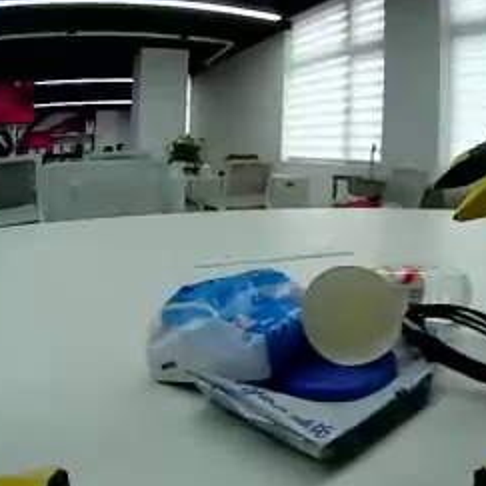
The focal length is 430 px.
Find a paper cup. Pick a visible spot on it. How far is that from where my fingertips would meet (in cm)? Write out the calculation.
Where the fingertips would meet: at (273, 441), depth ≈ 12.4 cm
Paper cup: at (355, 311), depth ≈ 29.9 cm
Forward = object depth - fingertip depth = 29.9 - 12.4 = 17.5 cm
Right of the fingertips ≈ 5.4 cm
Down from the fingertips ≈ -2.7 cm
Straight-line distance = √(forward² + right² + down²) = √(17.5² + 5.4² + (-2.7)²) = 18.5 cm
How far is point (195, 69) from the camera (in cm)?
619.5
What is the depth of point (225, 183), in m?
3.382
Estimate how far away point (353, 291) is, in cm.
29.9
